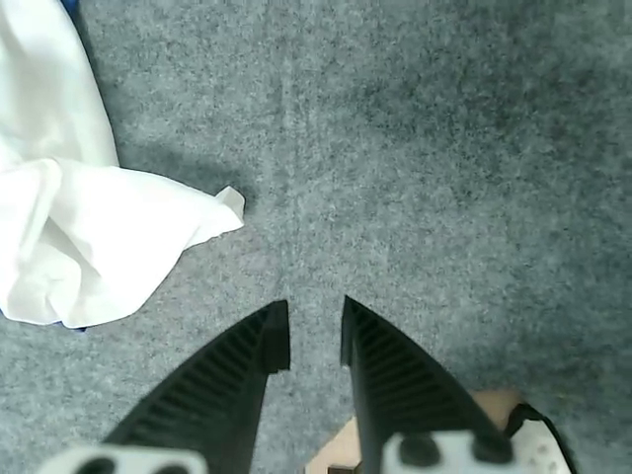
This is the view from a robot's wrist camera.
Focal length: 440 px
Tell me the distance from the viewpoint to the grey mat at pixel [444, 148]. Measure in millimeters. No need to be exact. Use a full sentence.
From the viewpoint of this photo, the grey mat at pixel [444, 148] is 207 millimeters away.
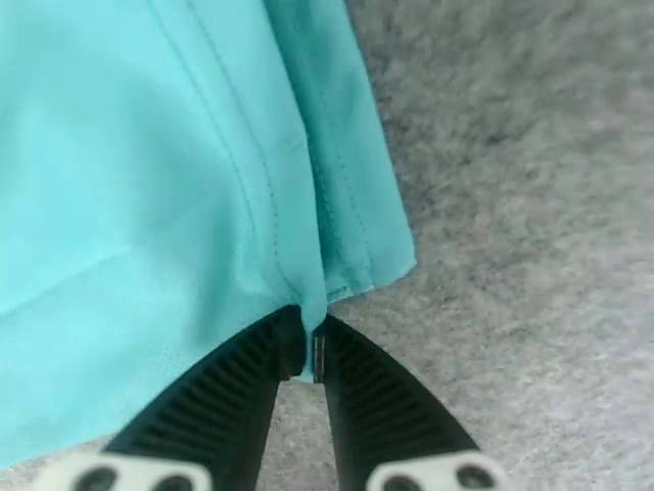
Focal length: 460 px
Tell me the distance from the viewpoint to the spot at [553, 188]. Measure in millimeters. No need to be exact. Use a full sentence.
From the viewpoint of this photo, the spot at [553, 188] is 119 millimeters away.
